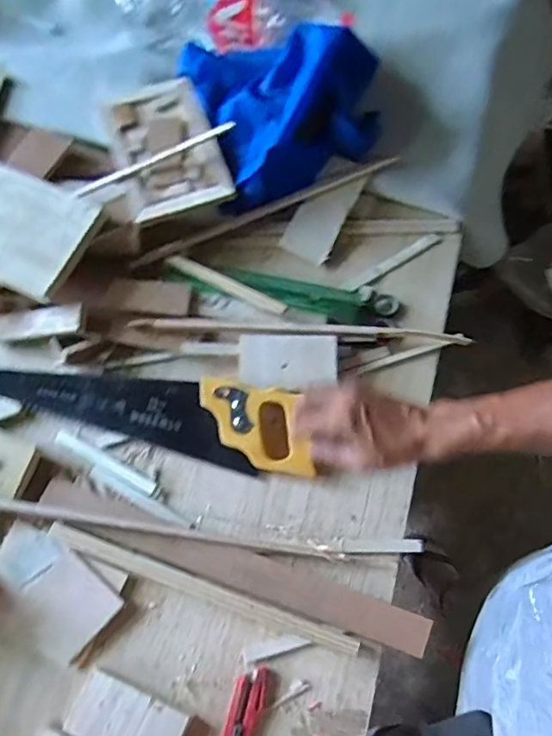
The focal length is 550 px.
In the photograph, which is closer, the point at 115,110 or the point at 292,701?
the point at 292,701

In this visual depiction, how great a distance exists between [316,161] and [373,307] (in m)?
0.216

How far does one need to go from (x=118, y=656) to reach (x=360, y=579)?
27.3cm

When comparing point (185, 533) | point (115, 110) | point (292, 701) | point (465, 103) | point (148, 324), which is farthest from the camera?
point (465, 103)

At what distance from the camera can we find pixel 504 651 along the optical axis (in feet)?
1.183

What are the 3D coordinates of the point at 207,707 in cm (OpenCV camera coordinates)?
(-7.3, 35.7, 54.3)

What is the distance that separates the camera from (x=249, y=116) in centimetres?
79.2

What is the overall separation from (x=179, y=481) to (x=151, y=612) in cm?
14.8

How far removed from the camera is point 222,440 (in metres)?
0.649

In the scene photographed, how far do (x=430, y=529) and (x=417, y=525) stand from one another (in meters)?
0.039

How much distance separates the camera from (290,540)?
60.5cm

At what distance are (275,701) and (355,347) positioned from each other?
1.367ft

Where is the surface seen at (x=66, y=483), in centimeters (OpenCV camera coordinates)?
(-23.9, 13.9, 66.0)

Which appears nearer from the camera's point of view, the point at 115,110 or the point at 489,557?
the point at 115,110

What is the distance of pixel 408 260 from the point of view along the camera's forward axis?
29.29 inches

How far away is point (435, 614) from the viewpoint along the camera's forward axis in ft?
4.062

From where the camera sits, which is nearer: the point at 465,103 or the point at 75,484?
the point at 75,484

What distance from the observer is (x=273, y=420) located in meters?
0.672

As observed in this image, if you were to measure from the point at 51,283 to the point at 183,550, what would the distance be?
358 millimetres

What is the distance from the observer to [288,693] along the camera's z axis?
53.9 cm

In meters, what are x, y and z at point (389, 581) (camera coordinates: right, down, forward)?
(0.126, 0.238, 0.574)

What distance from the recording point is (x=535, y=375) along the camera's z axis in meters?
1.558

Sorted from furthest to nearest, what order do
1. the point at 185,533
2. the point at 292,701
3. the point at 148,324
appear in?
the point at 148,324 > the point at 185,533 > the point at 292,701
